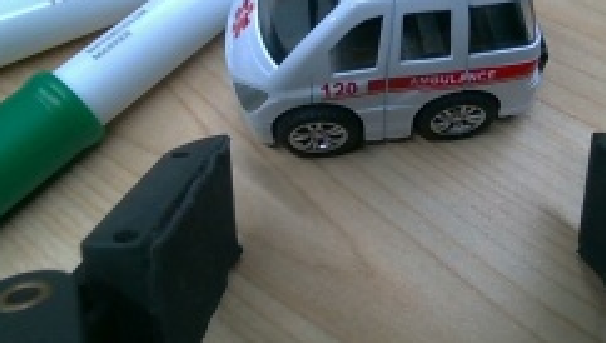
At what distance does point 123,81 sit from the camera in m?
0.116

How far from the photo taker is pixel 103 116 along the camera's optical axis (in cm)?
11.6

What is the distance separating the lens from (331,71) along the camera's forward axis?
0.095 meters

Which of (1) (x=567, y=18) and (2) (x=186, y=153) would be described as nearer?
(2) (x=186, y=153)

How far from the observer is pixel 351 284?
4.04 inches

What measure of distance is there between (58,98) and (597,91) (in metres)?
0.113

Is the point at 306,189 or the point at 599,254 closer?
the point at 599,254

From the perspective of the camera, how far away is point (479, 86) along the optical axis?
0.328ft

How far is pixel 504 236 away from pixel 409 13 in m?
0.047

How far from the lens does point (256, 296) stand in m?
0.103

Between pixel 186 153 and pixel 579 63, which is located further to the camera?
pixel 579 63

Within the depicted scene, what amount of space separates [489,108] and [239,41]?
2.02 inches

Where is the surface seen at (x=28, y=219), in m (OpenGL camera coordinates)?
(-0.054, -0.009, -0.115)

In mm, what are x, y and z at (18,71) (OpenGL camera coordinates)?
(-66, 24, -132)

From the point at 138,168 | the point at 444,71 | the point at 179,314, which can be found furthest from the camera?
the point at 138,168

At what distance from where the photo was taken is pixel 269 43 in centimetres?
9.9

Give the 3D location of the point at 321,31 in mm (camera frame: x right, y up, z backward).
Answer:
(3, 23, -89)

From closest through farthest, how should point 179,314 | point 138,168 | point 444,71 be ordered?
1. point 179,314
2. point 444,71
3. point 138,168

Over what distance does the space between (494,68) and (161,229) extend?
6.5 centimetres

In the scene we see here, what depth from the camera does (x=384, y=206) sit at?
108 millimetres

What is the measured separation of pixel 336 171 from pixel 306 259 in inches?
0.76

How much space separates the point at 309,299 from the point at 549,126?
63 mm

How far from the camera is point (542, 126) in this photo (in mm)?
113
